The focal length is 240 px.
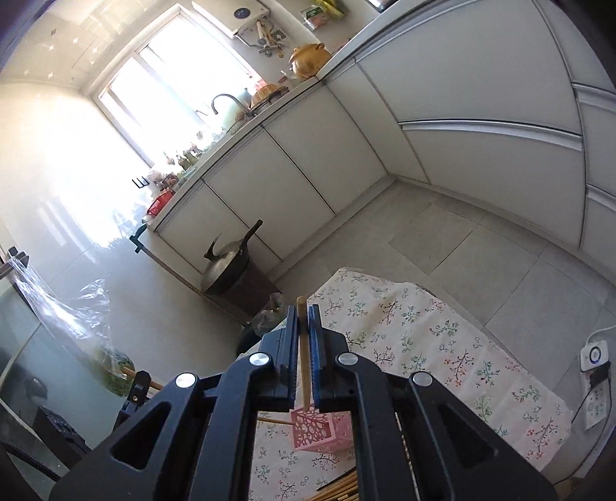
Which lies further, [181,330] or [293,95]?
[293,95]

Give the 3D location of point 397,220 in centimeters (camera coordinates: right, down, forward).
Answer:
(44.8, -16.7, 106.9)

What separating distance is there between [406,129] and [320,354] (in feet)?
3.127

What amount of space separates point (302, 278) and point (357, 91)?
3.187 ft

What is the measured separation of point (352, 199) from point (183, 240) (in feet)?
3.149

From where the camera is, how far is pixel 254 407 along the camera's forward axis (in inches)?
2.46

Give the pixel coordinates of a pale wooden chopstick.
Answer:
[303,362]

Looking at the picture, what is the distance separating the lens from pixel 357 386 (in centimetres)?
6.2

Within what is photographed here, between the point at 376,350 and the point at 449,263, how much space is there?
0.498 meters

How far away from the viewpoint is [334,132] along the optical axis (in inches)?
43.59

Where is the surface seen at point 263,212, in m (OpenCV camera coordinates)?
(-0.213, -0.220, 1.216)

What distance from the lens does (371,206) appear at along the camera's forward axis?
1304 millimetres

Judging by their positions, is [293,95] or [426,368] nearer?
[426,368]

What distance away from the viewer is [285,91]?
1.121m

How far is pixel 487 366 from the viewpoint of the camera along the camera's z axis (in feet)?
0.810

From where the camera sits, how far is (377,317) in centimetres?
46.4

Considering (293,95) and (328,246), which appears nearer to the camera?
(293,95)

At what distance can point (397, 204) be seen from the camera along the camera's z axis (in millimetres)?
1157
